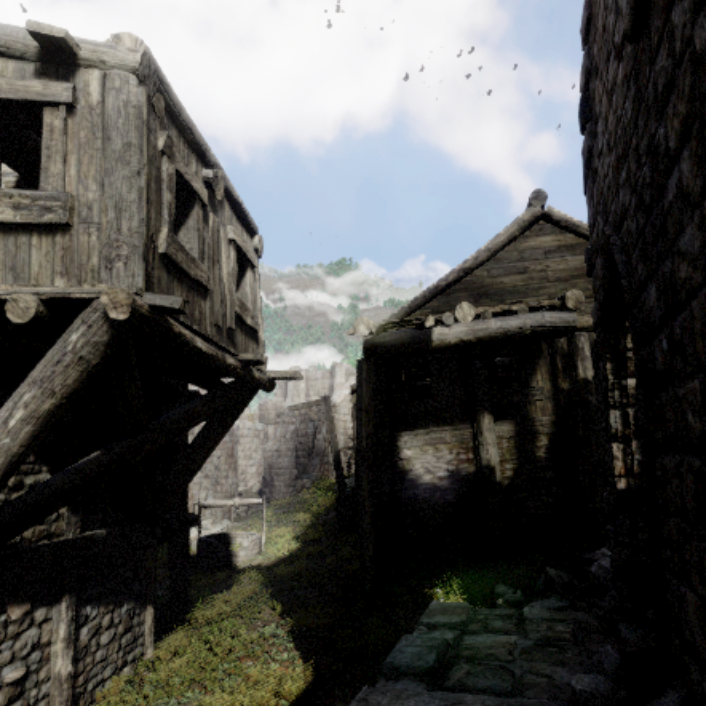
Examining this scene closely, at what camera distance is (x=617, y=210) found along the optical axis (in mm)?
4796

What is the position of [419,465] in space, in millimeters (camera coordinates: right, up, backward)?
(1673, -2810, -12280)

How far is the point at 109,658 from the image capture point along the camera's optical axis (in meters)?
8.00

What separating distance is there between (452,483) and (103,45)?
10154mm

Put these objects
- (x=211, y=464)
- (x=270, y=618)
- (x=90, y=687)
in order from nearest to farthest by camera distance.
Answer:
(x=90, y=687)
(x=270, y=618)
(x=211, y=464)

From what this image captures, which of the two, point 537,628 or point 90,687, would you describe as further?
point 90,687

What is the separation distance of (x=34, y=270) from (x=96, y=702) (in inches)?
251

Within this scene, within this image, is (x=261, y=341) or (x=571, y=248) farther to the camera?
(x=571, y=248)

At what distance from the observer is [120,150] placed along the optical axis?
18.4 ft

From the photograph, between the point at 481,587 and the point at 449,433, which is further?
the point at 449,433

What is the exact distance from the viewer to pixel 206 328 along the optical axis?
7238mm

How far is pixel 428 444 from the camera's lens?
1230cm

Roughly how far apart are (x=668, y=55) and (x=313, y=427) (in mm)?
32472

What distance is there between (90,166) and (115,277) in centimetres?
128

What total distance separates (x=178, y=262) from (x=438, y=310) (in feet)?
26.7

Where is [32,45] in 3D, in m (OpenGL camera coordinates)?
(-3.29, 3.17, -5.95)

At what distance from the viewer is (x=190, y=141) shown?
728 centimetres

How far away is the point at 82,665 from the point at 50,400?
4.69 m

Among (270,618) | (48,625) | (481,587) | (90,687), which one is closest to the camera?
(48,625)

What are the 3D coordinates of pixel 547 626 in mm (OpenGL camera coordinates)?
(2190, -3090, -5342)

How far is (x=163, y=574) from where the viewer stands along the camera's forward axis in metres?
17.8

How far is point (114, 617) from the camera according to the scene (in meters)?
8.20

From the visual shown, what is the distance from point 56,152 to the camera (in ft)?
18.7
